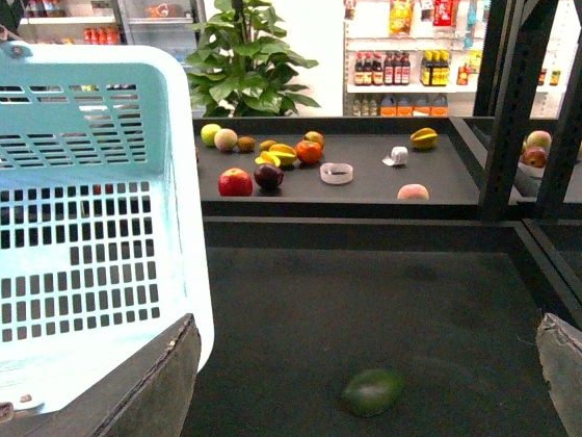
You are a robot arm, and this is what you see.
remaining fingertip advance to the basket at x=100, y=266 = 29 cm.
the basket horizontal side vs hand = Left.
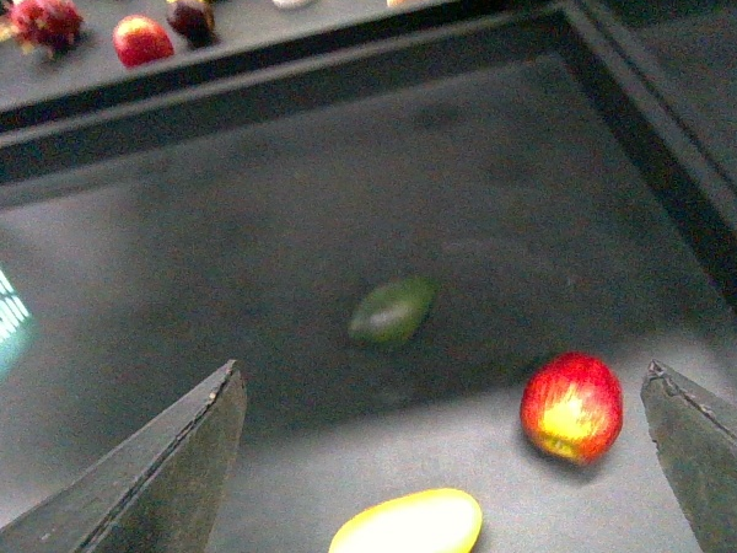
remaining fingertip advance to the dark green fruit at x=391, y=312 = 30 cm.
the dark green fruit at x=391, y=312 horizontal side vs hand = Left.
